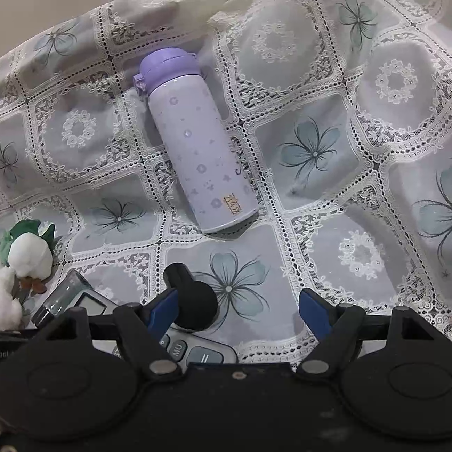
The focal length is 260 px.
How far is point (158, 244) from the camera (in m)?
0.250
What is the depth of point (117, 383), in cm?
4.6
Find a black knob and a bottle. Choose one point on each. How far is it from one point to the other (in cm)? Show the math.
Black knob: pixel (198, 305), depth ≈ 17.4 cm
Bottle: pixel (182, 107), depth ≈ 20.7 cm
Difference in the image plane ≈ 16.0 cm
Depth difference = 20.7 - 17.4 = 3.3 cm
Distance = √(difference in the image plane² + depth difference²) = √(16.0² + 3.3²) = 16.3 cm
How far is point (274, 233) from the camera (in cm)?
23.7
